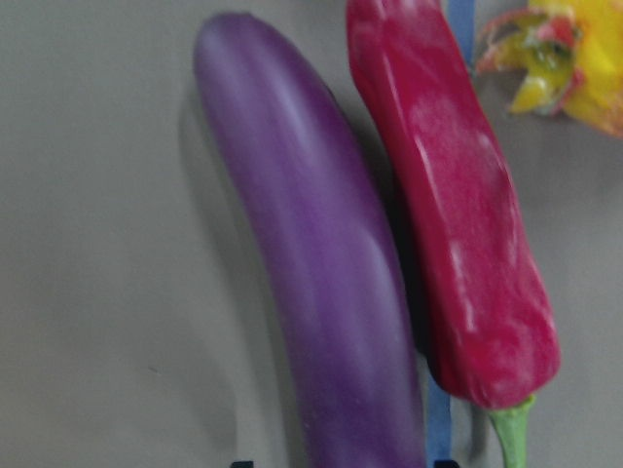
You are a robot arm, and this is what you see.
- Tell me the distance from the viewpoint to point x=442, y=96. Answer in a sentence.
- The camera sees point x=442, y=96 at a depth of 4.8 inches.
- Which one's nearer, point x=522, y=178 or point x=434, y=189? Answer in a sentence.
- Out of point x=522, y=178 and point x=434, y=189, closest to the camera is point x=434, y=189.
- distance from camera to point x=572, y=33? Answer in a sentence.
- As far as I can tell, point x=572, y=33 is 4.7 inches from the camera.
- How much further from the camera does point x=276, y=366 appear to be than point x=238, y=90? Answer in a sentence.
- From the viewpoint, point x=276, y=366 is farther than point x=238, y=90 by approximately 1.4 inches.
- What distance is point x=479, y=181 from the camera at? Answer in a sentence.
- Point x=479, y=181 has a depth from the camera of 5.0 inches.
